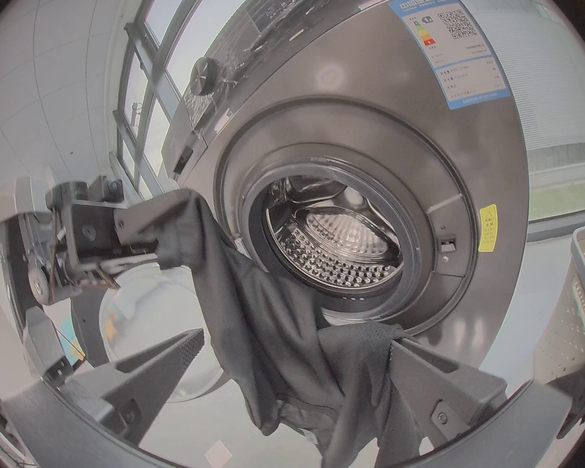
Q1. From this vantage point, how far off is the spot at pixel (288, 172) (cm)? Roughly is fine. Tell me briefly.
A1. The distance between the lens and the spot at pixel (288, 172) is 23 cm.

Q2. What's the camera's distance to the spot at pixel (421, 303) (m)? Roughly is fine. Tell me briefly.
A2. The camera sees the spot at pixel (421, 303) at a depth of 0.23 m.

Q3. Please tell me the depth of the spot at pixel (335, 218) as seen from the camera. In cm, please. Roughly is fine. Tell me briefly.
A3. The spot at pixel (335, 218) is at a depth of 58 cm.

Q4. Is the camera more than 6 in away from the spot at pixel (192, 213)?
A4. No.

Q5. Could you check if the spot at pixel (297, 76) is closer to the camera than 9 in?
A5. Yes.

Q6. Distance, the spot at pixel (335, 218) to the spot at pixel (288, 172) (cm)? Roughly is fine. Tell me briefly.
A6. Straight-line distance, the spot at pixel (335, 218) to the spot at pixel (288, 172): 38 cm.

